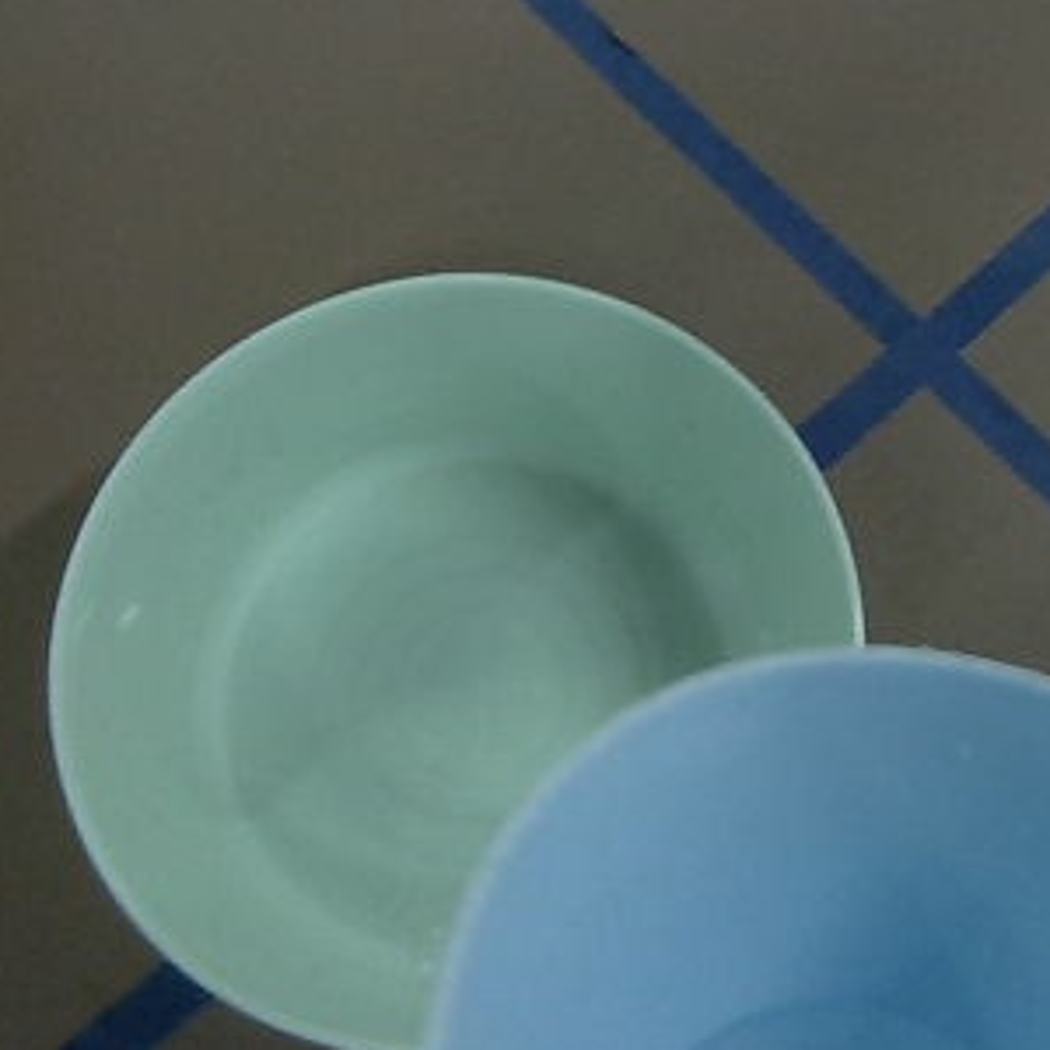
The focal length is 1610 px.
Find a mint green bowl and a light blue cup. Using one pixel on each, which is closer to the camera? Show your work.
Mint green bowl: at (446, 516), depth ≈ 28.9 cm
Light blue cup: at (866, 915), depth ≈ 17.4 cm
Comparison: 17.4 < 28.9
Answer: light blue cup
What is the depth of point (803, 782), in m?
0.164
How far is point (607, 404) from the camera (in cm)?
27.9
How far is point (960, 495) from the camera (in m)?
0.306
